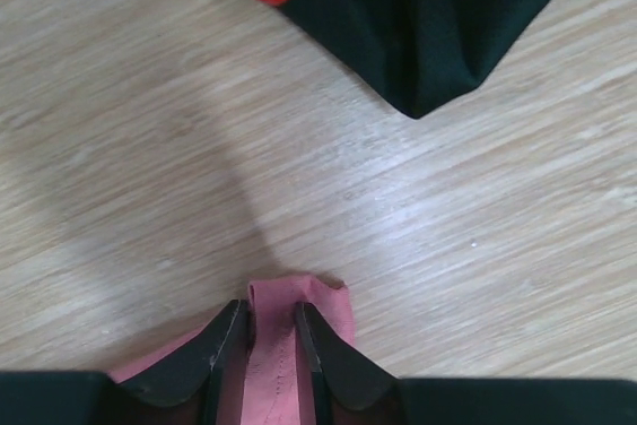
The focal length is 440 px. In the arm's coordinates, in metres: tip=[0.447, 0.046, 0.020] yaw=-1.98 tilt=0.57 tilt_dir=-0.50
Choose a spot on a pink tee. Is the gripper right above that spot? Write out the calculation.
Pink tee: pixel (278, 363)
Where the gripper would land: (268, 311)
Error right in the image ~ 0.004 m
Error up in the image ~ -0.022 m
Image right, in the arm's axes = (cos(yaw), sin(yaw)) = (cos(-1.98), sin(-1.98)) = (-0.398, -0.917)
Image up, in the arm's axes = (-sin(yaw), cos(yaw)) = (0.917, -0.398)
Move = error right * image right + error up * image up = 0.004 * (-0.398, -0.917) + (-0.022) * (0.917, -0.398) = (-0.022, 0.005) m
New position = tip + move = (0.447, 0.046) + (-0.022, 0.005) = (0.425, 0.051) m
Length of the move = sqrt((-0.022)**2 + 0.005**2) = 0.023 m
Lined up (within 0.02 m)? 0.023 >= 0.02, so no
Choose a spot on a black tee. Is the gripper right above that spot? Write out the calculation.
Black tee: pixel (411, 35)
Where the gripper would land: (268, 311)
Error right in the image ~ 0.034 m
Error up in the image ~ 0.083 m
Image right, in the arm's axes = (cos(yaw), sin(yaw)) = (cos(-1.98), sin(-1.98)) = (-0.398, -0.917)
Image up, in the arm's axes = (-sin(yaw), cos(yaw)) = (0.917, -0.398)
Move = error right * image right + error up * image up = 0.034 * (-0.398, -0.917) + 0.083 * (0.917, -0.398) = (0.063, -0.064) m
New position = tip + move = (0.447, 0.046) + (0.063, -0.064) = (0.510, -0.018) m
Length of the move = sqrt(0.063**2 + (-0.064)**2) = 0.090 m
Lined up (within 0.02 m)? 0.090 >= 0.02, so no
